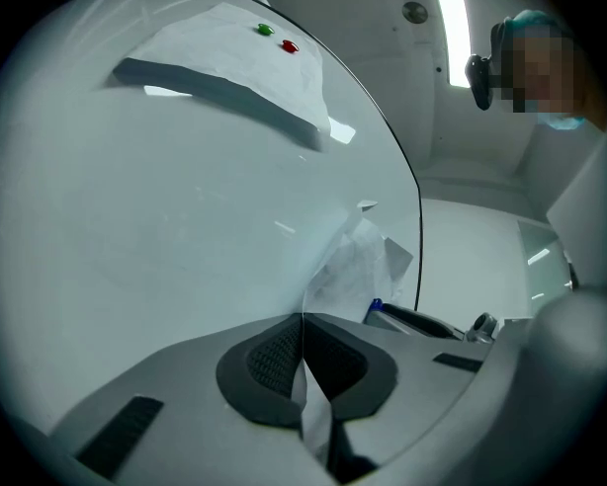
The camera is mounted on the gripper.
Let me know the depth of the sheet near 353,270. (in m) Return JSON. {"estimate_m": 0.143}
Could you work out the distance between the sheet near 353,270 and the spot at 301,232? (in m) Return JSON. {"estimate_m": 0.070}
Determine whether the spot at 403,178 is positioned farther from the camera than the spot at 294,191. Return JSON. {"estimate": true}
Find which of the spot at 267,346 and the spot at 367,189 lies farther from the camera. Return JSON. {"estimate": "spot at 367,189"}
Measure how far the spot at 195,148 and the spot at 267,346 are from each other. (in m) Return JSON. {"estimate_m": 0.116}
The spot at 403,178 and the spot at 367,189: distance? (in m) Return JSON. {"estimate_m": 0.259}
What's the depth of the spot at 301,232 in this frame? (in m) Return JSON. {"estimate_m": 0.110}
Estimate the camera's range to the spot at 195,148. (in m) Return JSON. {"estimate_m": 0.065}
